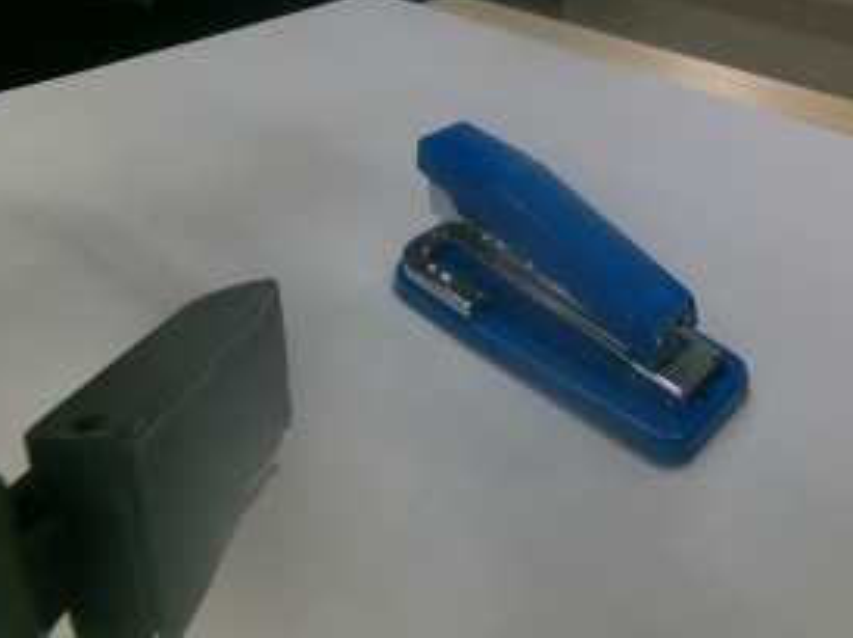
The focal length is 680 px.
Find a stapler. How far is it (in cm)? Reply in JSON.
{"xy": [568, 284], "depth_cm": 21.5}
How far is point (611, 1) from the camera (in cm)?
155.9
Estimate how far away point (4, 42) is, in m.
0.63
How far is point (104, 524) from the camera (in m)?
0.06
